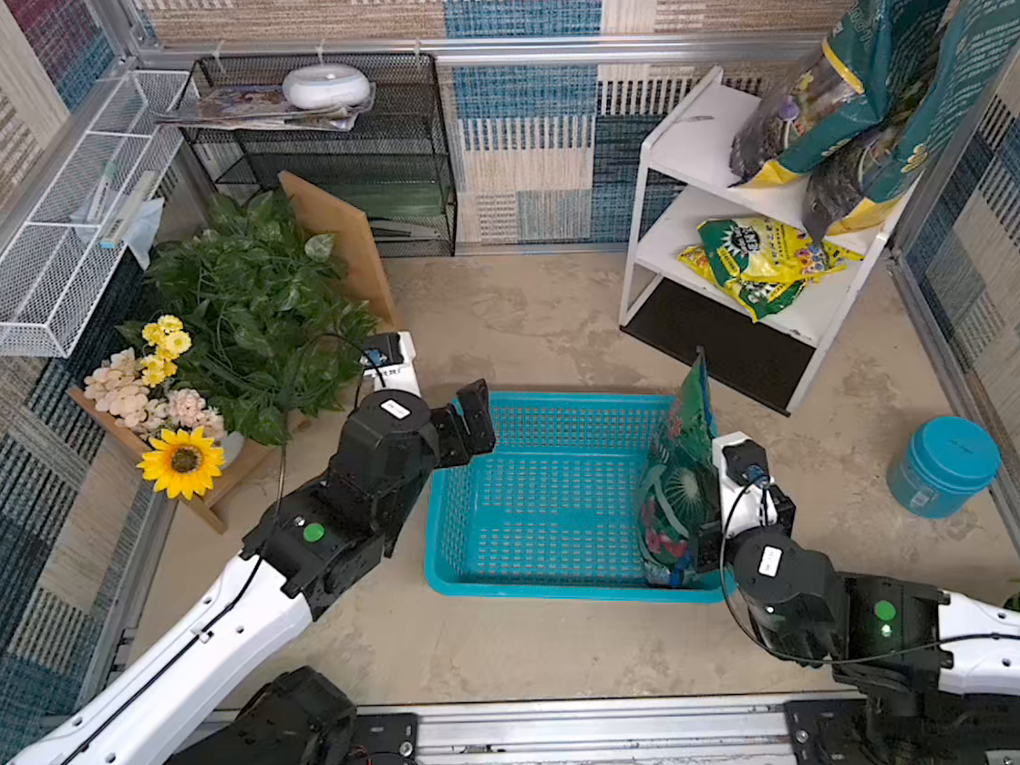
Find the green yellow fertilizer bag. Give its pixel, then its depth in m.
(763, 265), 0.898 m
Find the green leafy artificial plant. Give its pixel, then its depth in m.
(259, 302), 0.827 m
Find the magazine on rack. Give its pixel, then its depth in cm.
(260, 106), 91.2 cm
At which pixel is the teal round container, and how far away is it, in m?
(950, 463), 0.837 m
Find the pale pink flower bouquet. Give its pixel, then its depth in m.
(118, 387), 0.758 m
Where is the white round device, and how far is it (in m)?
(323, 85), 0.886 m
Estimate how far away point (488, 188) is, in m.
1.171
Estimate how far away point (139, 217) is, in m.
0.799
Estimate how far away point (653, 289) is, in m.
1.149
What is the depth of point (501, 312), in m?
1.145
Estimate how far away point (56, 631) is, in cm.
80.2
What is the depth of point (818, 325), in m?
0.913
